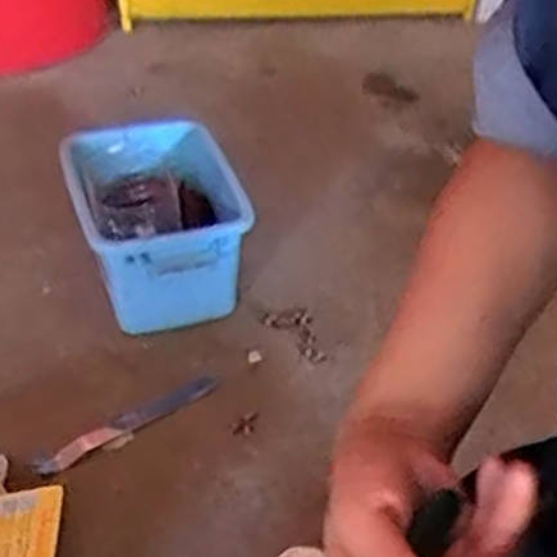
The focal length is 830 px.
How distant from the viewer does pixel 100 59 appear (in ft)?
5.067

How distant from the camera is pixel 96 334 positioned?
3.423 feet

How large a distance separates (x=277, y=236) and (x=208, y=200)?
133 millimetres

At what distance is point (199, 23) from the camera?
1.660m

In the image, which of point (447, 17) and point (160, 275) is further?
point (447, 17)

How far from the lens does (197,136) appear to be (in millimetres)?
1090

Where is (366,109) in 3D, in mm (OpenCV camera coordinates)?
(164, -307, 1538)

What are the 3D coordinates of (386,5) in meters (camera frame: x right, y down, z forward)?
(0.229, -0.570, 1.777)

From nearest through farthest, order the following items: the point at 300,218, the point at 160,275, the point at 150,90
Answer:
the point at 160,275 → the point at 300,218 → the point at 150,90

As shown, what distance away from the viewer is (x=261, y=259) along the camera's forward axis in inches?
46.13

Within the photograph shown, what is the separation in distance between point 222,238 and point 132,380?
20.8 centimetres

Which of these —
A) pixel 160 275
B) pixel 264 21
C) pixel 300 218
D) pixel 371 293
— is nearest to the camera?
pixel 160 275

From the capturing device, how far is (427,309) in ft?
1.389

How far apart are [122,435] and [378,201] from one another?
0.585m

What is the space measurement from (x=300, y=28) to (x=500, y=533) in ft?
4.924

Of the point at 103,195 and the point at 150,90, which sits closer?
the point at 103,195

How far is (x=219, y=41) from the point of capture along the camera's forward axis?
162.1 cm

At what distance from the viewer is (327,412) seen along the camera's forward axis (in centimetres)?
96.0

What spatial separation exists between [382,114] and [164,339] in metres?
0.694

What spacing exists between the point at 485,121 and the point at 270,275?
0.748m

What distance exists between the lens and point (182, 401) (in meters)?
0.974

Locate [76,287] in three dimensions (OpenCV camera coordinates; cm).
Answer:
(-25.7, 1.3, 110.2)
